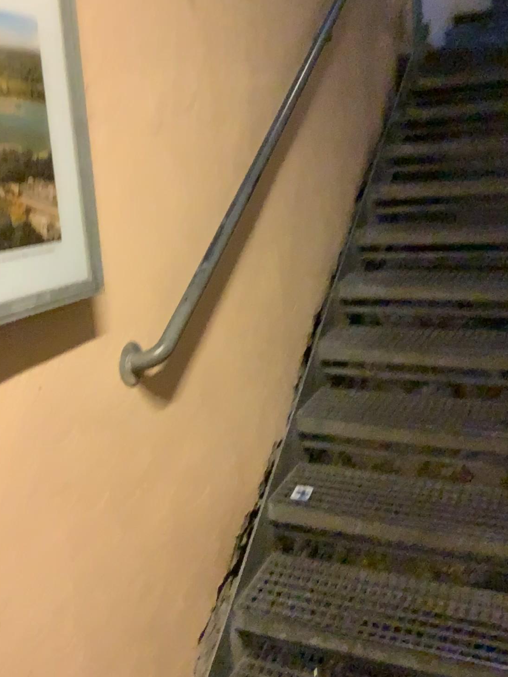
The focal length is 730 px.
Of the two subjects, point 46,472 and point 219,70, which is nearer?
point 46,472

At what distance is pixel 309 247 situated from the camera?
8.71 ft

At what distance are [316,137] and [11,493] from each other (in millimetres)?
1856

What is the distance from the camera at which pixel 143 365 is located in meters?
1.66

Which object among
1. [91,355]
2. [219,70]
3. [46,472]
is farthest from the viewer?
[219,70]

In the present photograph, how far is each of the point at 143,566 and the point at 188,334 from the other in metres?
0.56

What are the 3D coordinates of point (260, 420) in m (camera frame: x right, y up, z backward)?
(0.02, -0.26, -2.32)

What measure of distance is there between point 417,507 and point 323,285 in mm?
957

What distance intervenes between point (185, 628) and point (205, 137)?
129cm

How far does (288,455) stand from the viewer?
7.76 feet

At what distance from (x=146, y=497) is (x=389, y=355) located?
1159 millimetres

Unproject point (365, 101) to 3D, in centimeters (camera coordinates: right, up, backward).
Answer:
(52, 109, -336)

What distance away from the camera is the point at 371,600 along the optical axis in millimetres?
2014

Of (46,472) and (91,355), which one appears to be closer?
(46,472)

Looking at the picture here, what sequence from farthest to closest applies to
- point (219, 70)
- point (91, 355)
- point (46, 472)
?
point (219, 70)
point (91, 355)
point (46, 472)

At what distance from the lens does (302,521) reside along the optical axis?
2.10 m

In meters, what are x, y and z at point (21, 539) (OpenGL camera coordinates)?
(-0.42, -0.36, -1.34)

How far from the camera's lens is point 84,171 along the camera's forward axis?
4.41 ft

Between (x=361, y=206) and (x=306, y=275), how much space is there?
2.34ft

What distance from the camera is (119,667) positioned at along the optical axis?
1659 mm

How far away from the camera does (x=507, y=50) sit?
152 inches

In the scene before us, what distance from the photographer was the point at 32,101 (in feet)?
4.00
